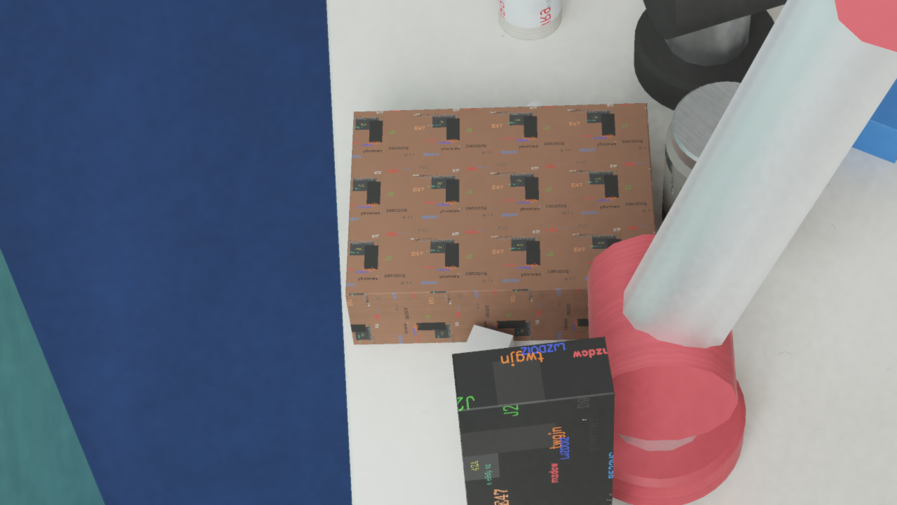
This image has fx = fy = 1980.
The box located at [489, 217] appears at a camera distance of 135 cm.
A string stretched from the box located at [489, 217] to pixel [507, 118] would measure 9 cm.
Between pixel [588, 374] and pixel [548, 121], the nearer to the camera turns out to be pixel [588, 374].
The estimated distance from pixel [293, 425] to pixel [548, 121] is 111 cm.
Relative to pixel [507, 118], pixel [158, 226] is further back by 123 cm.
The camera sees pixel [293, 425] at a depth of 243 cm.
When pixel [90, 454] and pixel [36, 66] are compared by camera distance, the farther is pixel [36, 66].
